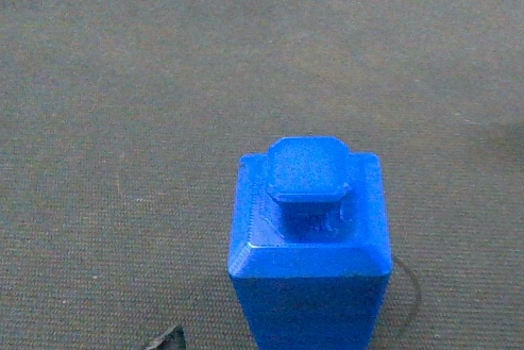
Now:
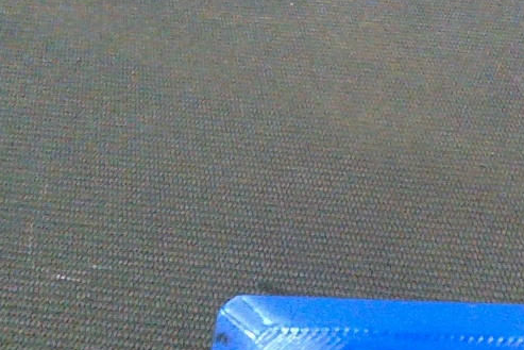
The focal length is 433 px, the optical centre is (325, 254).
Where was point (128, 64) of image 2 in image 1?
[165, 82]
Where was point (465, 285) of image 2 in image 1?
hidden
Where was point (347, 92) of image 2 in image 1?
[308, 92]
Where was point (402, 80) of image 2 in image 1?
[343, 84]
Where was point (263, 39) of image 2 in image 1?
[252, 64]
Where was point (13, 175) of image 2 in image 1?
[102, 147]
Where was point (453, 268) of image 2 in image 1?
hidden
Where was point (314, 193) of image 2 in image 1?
hidden
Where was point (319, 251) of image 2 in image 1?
hidden
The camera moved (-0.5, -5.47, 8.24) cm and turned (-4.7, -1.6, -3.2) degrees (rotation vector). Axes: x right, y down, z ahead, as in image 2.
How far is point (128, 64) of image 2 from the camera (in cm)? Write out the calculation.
Same point in image 1: (165, 82)
Lens distortion: small
With the camera's turn undone = (165, 82) rotated by (4.7, 1.6, 3.2) degrees = (184, 33)
Disparity in x = 184 - 128 = 56 px
Pixels from centre = 184 - 325 = -141 px
Depth = (focal length * move right - pixels from centre * move ahead) / disparity = (433 * (-0.5) - (-141) * 8.24) / 56 = (-216.5 - (-1161.84)) / 56 = 945.34 / 56 = 16.9 cm
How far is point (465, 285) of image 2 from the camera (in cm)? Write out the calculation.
Same point in image 1: hidden, so can't triangulate
Estimated depth ~ 12.3 cm
